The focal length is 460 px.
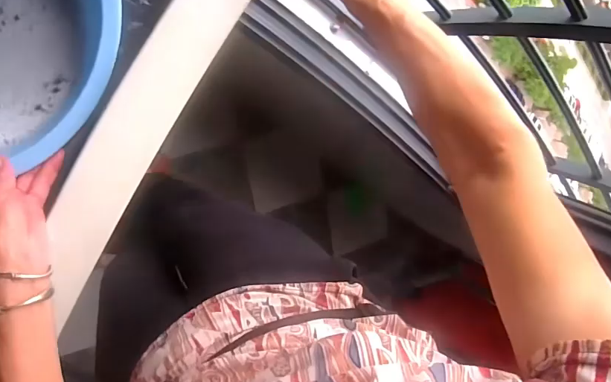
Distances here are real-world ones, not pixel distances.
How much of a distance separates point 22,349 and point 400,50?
0.365 metres

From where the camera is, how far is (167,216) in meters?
0.696

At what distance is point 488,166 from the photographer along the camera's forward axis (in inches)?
12.33

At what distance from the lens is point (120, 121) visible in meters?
0.346

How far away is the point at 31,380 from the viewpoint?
0.269 meters

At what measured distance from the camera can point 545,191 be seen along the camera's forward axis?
269 mm

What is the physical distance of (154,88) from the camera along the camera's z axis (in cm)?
35.4

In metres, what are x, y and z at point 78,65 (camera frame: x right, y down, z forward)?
(-0.213, -0.125, 0.391)

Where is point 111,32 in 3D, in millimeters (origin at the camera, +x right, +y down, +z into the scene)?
(-161, -139, 353)

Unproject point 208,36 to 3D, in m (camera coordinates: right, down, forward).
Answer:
(-0.079, -0.133, 0.370)

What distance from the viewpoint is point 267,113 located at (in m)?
1.442

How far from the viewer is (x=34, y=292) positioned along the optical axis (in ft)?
0.963

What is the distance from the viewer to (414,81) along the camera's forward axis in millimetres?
340
